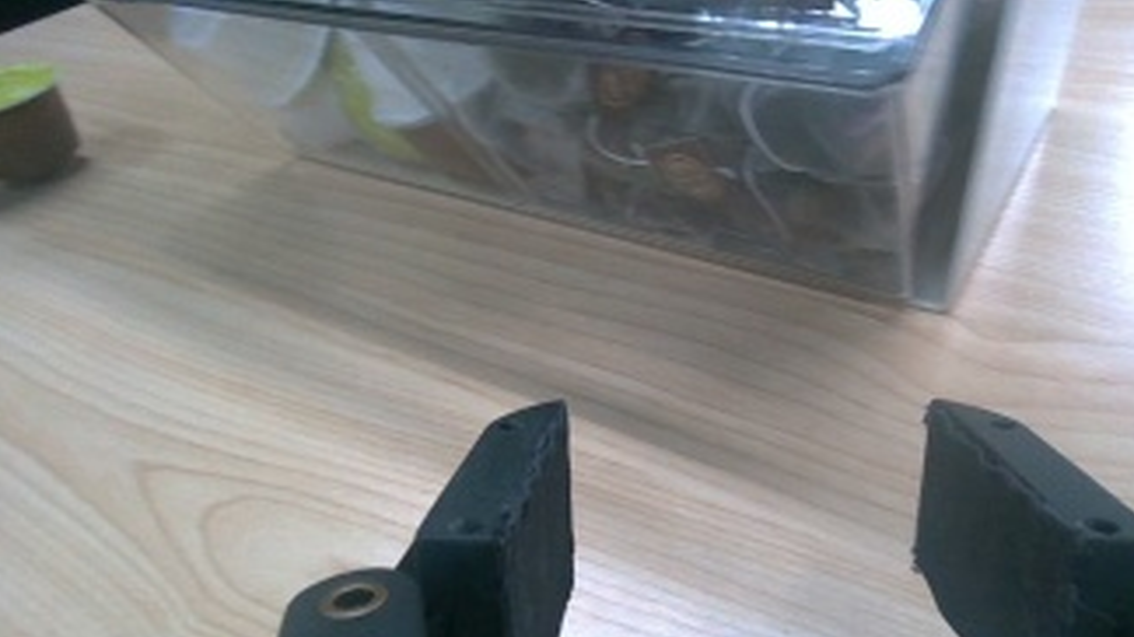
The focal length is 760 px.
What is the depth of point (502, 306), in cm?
21.9
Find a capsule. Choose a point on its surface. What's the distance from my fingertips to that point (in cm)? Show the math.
Where the fingertips would meet: at (741, 460), depth ≈ 11.2 cm
Capsule: at (5, 113), depth ≈ 28.1 cm
Forward = object depth − fingertip depth = 28.1 − 11.2 = 16.9 cm
Right of the fingertips ≈ -25.9 cm
Down from the fingertips ≈ -11.8 cm
Straight-line distance = √(forward² + right² + down²) = √(16.9² + (-25.9)² + (-11.8)²) = 33.1 cm
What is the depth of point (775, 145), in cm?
15.8
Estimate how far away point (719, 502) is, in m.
0.16
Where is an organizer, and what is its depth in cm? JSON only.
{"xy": [638, 117], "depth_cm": 17.1}
